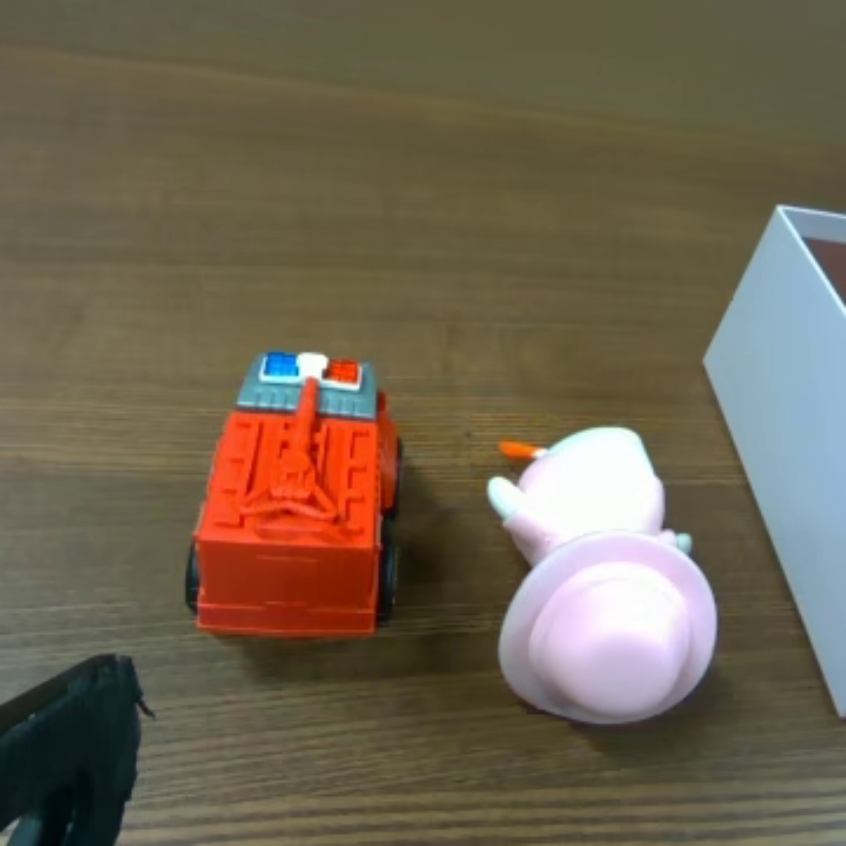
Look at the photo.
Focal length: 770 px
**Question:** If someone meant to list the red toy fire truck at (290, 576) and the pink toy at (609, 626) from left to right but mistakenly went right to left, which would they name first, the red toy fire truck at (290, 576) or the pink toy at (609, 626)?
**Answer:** the pink toy

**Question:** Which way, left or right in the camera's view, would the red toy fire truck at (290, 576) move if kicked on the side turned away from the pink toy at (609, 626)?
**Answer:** right

